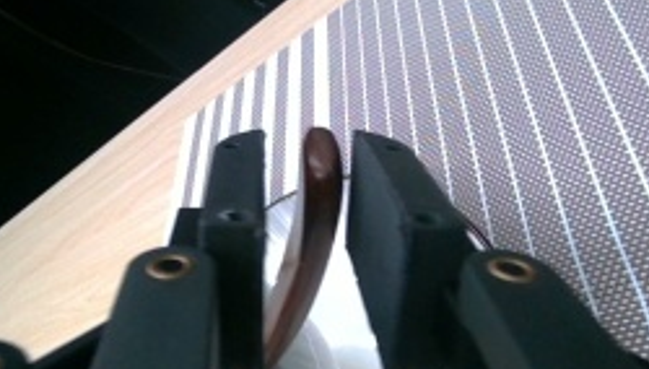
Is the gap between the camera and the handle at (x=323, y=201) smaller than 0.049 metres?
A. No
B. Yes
A. No
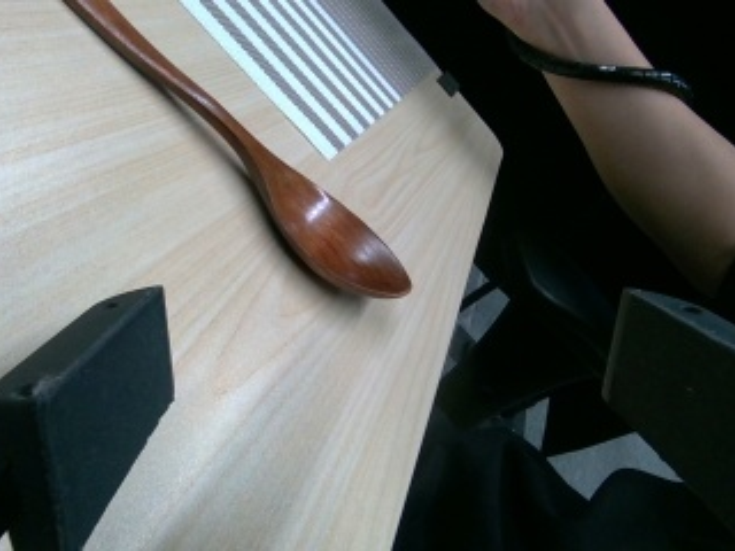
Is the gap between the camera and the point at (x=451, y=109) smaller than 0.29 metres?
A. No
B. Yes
A. No
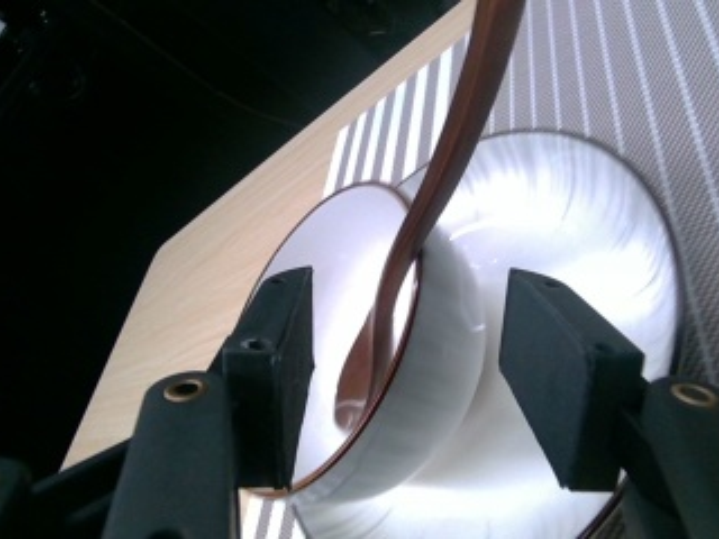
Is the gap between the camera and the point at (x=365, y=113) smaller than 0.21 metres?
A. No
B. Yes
A. No
